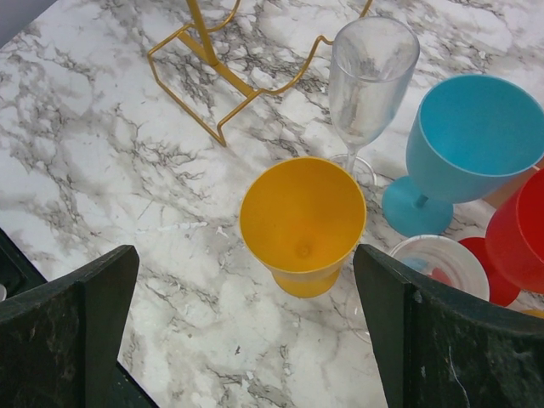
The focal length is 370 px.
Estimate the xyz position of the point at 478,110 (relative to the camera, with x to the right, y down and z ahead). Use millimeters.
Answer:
(160, -73, 291)

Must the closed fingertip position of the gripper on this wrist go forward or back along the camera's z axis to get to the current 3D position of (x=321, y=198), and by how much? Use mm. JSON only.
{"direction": "forward", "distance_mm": 146}

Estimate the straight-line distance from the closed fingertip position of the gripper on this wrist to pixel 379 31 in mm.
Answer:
178

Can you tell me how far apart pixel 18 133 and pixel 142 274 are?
28.9 centimetres

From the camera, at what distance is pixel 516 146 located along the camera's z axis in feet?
0.902

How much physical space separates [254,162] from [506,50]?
1.147ft

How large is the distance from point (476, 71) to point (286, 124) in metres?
0.246

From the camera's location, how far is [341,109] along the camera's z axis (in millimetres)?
264

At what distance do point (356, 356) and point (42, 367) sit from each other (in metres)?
0.333

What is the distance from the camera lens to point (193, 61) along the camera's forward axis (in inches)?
20.28

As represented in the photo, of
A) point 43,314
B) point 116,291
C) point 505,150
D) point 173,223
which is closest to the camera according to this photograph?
point 43,314

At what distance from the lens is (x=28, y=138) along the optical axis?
0.497 meters

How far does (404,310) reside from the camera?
10.0 centimetres

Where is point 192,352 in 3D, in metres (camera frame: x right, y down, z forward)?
(-0.083, 0.155, 0.380)

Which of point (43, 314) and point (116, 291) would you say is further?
point (116, 291)

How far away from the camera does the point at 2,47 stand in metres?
0.565

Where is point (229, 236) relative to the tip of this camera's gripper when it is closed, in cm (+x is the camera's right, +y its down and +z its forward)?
(-3.9, 1.8, 27.1)

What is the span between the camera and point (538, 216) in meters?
0.273

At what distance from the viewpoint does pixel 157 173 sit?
18.00 inches

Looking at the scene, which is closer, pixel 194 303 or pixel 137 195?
pixel 194 303

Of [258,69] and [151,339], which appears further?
[258,69]

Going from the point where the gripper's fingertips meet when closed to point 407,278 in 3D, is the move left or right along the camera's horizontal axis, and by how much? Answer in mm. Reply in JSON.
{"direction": "right", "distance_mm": 48}

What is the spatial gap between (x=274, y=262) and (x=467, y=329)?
0.242m

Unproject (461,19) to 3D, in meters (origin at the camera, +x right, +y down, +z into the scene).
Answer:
(0.253, -0.245, 0.497)

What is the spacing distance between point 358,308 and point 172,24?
1.554 feet

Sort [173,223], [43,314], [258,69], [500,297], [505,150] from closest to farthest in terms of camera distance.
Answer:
1. [43,314]
2. [505,150]
3. [500,297]
4. [173,223]
5. [258,69]

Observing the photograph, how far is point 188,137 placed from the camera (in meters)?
0.472
